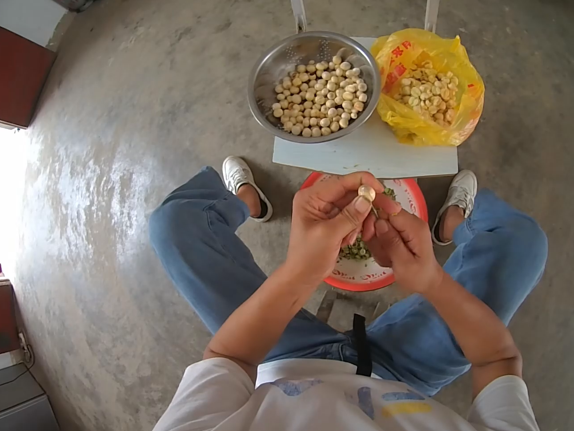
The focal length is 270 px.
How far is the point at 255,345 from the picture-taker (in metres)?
0.318

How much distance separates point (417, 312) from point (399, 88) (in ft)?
1.263

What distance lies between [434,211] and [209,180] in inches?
23.71

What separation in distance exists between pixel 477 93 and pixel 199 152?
838 mm

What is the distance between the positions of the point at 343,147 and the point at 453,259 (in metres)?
0.272

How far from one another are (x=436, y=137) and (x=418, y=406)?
0.365 meters

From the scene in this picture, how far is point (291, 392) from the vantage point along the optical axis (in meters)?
0.247

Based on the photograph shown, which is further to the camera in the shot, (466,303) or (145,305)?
(145,305)

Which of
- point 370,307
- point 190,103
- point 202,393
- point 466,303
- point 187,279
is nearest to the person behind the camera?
point 202,393

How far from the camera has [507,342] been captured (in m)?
0.239

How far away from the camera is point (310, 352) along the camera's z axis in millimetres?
408

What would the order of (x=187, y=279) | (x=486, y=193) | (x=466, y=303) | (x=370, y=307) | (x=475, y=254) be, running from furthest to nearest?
(x=370, y=307) > (x=486, y=193) > (x=187, y=279) > (x=475, y=254) > (x=466, y=303)

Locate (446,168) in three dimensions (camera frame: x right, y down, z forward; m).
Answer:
(0.269, -0.082, 0.403)

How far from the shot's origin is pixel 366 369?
341mm

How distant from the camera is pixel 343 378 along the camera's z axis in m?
0.318

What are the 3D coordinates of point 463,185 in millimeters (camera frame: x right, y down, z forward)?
(488, -87, 640)

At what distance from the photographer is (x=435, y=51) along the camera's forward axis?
314mm

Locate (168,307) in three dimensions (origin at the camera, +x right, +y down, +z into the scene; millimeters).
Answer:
(-451, 339, 916)

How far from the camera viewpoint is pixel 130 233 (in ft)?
3.176

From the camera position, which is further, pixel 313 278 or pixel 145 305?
pixel 145 305

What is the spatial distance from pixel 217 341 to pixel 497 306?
1.301ft

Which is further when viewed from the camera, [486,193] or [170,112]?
[170,112]

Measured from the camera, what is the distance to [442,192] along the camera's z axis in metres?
0.689
